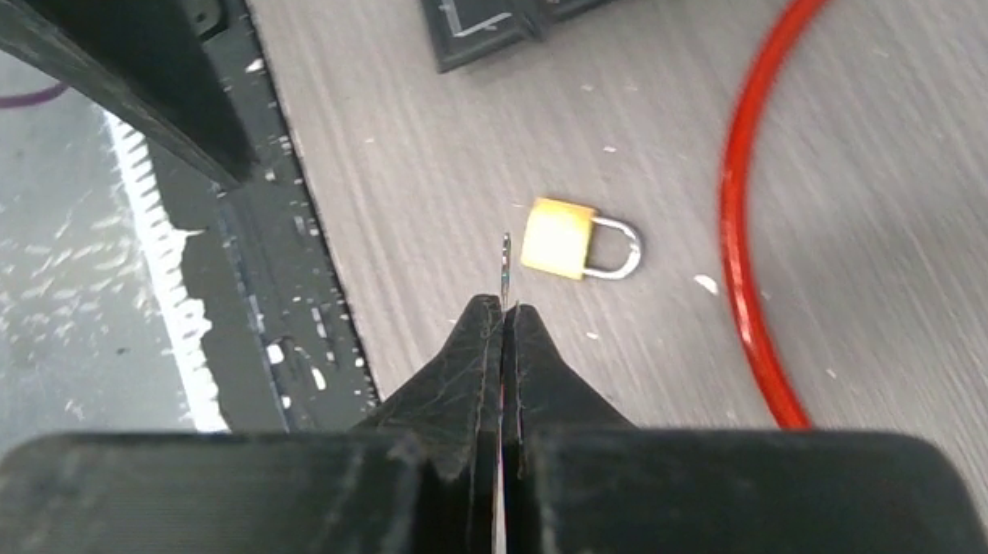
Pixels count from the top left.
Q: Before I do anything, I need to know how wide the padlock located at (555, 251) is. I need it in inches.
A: 1.4
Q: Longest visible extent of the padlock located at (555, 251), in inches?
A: 2.3
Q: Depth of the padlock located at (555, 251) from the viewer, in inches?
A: 13.9
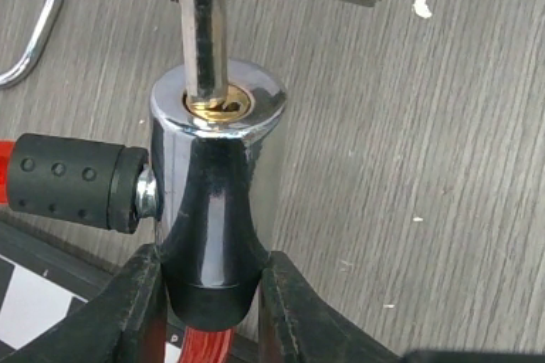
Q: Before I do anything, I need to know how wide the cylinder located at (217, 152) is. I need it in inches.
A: 0.8
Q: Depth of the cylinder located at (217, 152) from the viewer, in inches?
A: 3.9
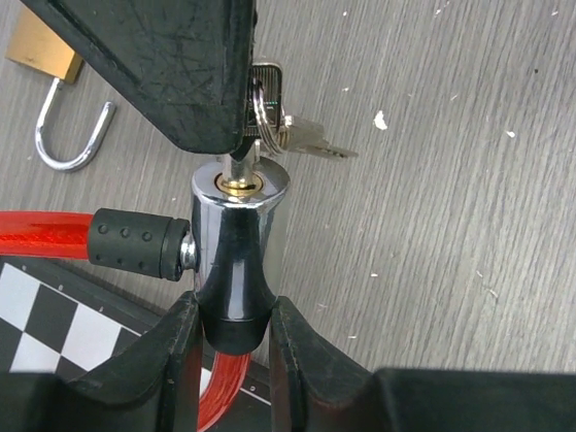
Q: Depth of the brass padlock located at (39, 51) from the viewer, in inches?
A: 12.6
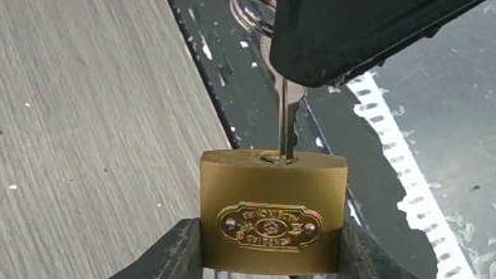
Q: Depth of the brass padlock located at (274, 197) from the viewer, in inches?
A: 5.3
